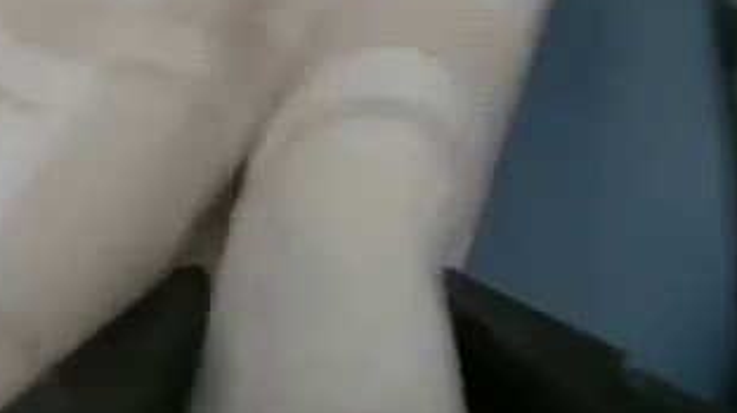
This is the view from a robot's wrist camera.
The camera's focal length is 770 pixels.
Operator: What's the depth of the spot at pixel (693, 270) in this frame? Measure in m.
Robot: Approximately 0.18 meters.
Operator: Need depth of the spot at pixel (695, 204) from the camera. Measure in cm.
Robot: Roughly 19 centimeters from the viewpoint.
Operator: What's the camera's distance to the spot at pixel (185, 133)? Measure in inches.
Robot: 5 inches from the camera.
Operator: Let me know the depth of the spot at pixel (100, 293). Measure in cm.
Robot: Somewhere near 10 centimeters.
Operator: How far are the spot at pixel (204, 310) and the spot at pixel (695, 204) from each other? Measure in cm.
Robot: It comes to 14 centimeters.
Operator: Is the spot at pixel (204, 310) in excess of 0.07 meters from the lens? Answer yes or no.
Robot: Yes.
